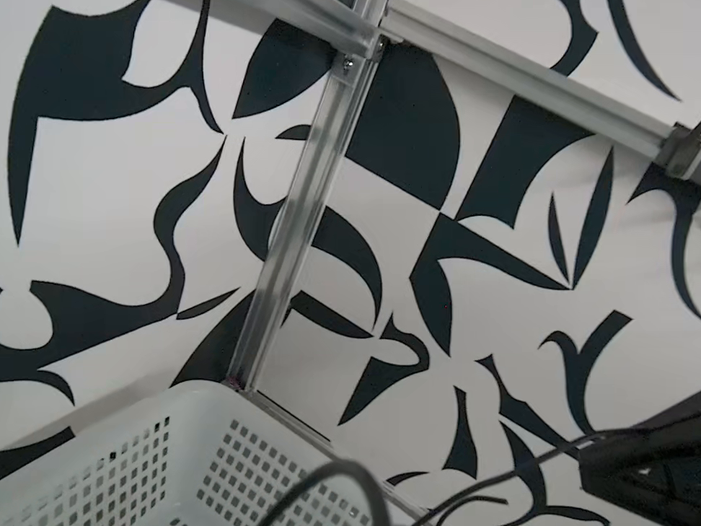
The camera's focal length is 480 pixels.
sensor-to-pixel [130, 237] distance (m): 0.369
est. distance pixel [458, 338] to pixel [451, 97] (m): 0.250
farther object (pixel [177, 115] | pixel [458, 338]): pixel [458, 338]
